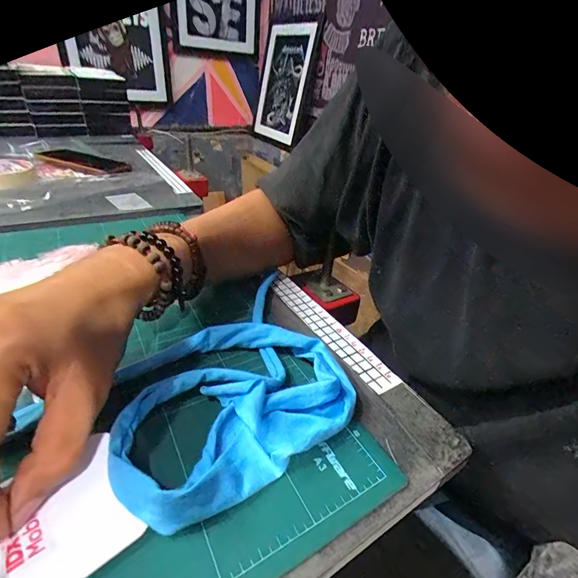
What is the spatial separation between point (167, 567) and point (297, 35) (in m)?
1.786

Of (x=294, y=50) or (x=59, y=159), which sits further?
(x=294, y=50)

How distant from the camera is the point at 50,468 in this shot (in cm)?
15.3

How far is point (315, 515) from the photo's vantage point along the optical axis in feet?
0.576

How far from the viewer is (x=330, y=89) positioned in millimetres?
1393

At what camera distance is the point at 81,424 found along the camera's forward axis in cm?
16.5

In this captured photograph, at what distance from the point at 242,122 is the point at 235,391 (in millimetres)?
2014

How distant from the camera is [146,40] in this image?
4.664ft

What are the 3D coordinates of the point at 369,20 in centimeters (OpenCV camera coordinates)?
(27.6, -92.2, 115.5)

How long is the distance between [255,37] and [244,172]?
2.038 ft

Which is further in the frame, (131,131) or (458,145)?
(458,145)

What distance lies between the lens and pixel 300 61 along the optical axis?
1480 mm

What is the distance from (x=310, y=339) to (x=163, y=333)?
4.84 inches

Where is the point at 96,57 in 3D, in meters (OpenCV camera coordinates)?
(-0.718, -0.863, 1.255)

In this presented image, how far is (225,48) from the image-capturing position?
66.71 inches

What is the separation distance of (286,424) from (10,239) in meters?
0.407

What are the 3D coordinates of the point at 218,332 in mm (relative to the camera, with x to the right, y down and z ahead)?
(-55, 34, 265)

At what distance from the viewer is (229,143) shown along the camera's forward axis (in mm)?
1883

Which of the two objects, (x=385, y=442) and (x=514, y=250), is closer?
(x=385, y=442)

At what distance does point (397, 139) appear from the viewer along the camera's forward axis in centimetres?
134.4

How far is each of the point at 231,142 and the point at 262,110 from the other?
0.254 metres

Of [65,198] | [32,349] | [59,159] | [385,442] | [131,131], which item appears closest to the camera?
[32,349]

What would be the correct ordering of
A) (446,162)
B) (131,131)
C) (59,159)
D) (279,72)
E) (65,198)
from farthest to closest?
(279,72) → (446,162) → (131,131) → (59,159) → (65,198)
